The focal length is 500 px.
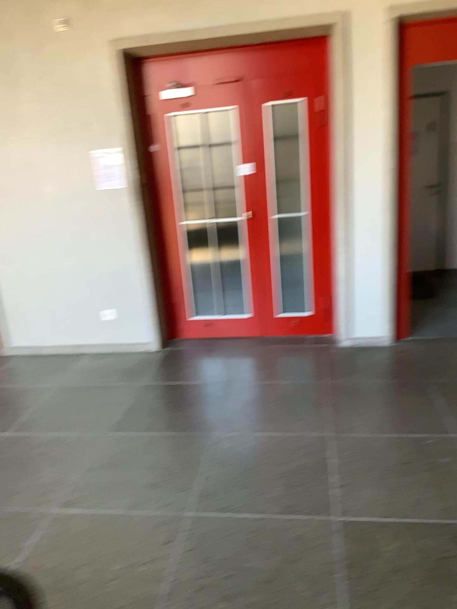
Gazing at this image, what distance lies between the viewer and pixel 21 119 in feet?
13.1

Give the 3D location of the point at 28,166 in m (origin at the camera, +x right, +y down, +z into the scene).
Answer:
(-1.61, -1.07, 4.10)

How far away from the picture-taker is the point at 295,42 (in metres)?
3.78

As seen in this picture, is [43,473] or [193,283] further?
[193,283]

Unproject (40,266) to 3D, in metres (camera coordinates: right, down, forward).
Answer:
(-1.60, -0.27, 4.33)

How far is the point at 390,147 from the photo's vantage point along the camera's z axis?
3.80m

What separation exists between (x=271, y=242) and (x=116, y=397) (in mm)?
1781

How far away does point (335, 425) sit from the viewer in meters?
3.01

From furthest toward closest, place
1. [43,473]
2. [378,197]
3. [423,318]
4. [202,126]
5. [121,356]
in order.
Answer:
[423,318], [121,356], [202,126], [378,197], [43,473]

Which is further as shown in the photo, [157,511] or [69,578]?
[157,511]

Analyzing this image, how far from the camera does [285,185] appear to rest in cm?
412

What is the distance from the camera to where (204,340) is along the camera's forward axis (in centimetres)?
459

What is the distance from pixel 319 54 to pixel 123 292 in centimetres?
244

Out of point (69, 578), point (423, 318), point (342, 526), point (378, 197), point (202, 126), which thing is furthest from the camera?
point (423, 318)

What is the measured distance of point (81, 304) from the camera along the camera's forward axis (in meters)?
4.39

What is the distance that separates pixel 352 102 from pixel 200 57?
122 centimetres

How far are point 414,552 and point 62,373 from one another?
3001mm

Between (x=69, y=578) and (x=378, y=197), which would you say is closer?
(x=69, y=578)

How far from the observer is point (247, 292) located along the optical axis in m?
4.42

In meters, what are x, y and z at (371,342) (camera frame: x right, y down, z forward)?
(1.19, 0.37, 4.16)

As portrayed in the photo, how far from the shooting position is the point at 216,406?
11.1ft

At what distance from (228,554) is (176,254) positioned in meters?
2.73

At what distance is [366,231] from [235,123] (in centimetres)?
134
